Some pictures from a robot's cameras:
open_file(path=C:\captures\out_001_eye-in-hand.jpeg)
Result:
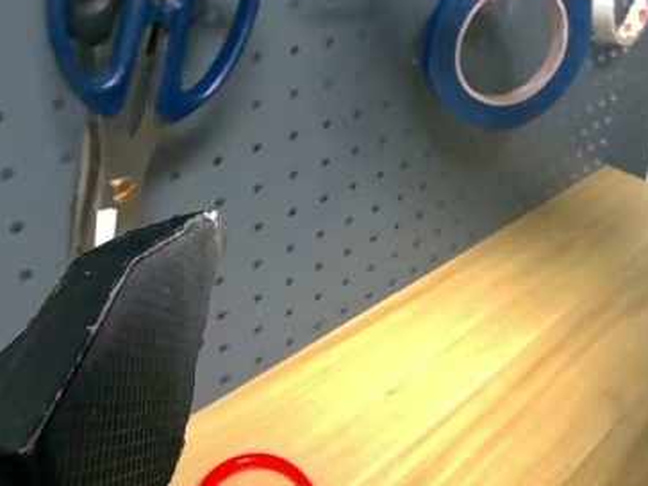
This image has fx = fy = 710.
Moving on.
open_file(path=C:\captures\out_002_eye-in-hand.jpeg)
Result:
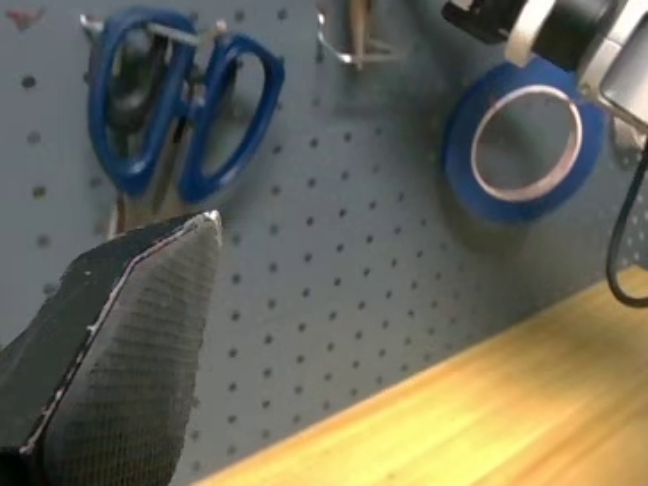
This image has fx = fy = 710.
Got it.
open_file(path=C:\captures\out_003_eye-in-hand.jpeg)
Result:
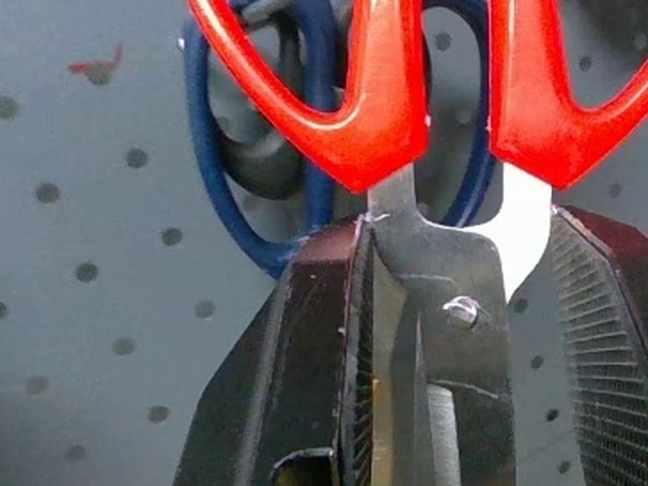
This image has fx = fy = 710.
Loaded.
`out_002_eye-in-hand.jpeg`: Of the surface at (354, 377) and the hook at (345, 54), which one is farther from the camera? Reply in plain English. The surface at (354, 377), I'd say.
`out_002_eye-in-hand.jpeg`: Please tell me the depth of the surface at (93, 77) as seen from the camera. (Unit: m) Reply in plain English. Roughly 0.284 metres from the viewpoint.
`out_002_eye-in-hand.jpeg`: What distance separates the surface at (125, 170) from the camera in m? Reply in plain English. It's roughly 0.303 metres from the lens.
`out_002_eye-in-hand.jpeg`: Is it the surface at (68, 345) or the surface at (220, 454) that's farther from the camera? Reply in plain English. The more distant is the surface at (220, 454).
